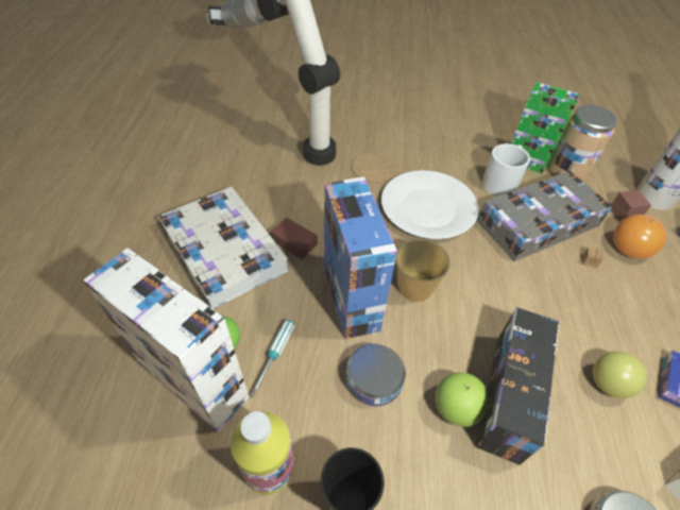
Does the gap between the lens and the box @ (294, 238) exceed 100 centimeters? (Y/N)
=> N
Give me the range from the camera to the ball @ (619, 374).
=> about 63.6 centimeters
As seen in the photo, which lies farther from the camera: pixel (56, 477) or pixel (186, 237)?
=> pixel (186, 237)
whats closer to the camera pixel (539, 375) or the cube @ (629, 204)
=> pixel (539, 375)
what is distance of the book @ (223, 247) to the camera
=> about 79.4 centimeters
